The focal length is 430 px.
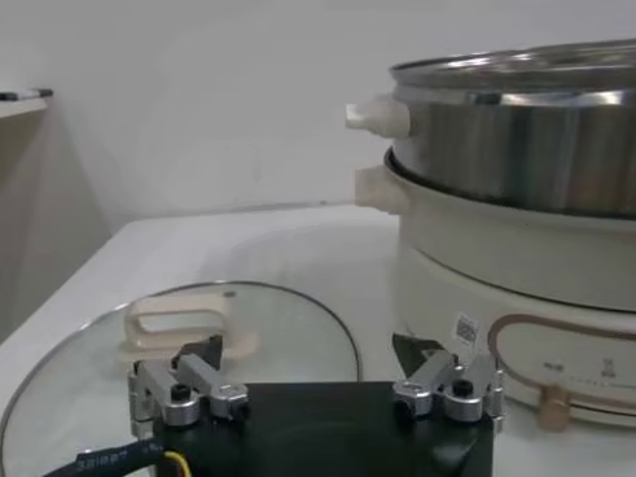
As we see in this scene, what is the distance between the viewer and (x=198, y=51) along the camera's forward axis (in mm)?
607

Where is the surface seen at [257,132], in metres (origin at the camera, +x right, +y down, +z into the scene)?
(-0.096, -0.164, 0.657)

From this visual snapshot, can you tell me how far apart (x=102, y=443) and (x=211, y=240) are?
0.346 meters

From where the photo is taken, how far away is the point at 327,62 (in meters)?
0.620

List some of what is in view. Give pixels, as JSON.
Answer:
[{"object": "glass lid", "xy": [257, 311]}]

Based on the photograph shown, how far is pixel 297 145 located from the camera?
0.667 meters

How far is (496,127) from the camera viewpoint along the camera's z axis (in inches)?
9.38

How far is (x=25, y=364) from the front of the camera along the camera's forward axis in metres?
0.367

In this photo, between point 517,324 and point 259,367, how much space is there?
7.77 inches

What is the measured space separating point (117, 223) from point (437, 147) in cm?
60.3

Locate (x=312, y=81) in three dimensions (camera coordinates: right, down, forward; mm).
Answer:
(-9, -232, 630)

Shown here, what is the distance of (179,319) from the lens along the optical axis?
36.2 centimetres

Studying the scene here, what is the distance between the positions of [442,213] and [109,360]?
0.305 m

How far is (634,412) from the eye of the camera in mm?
261

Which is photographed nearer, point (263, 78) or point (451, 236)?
point (451, 236)

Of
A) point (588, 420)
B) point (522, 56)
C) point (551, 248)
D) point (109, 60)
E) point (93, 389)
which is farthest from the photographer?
point (109, 60)

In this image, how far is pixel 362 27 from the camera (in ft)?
1.977
